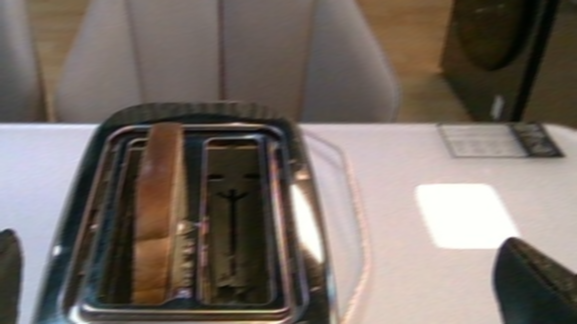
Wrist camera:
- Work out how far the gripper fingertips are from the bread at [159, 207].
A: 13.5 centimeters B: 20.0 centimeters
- B
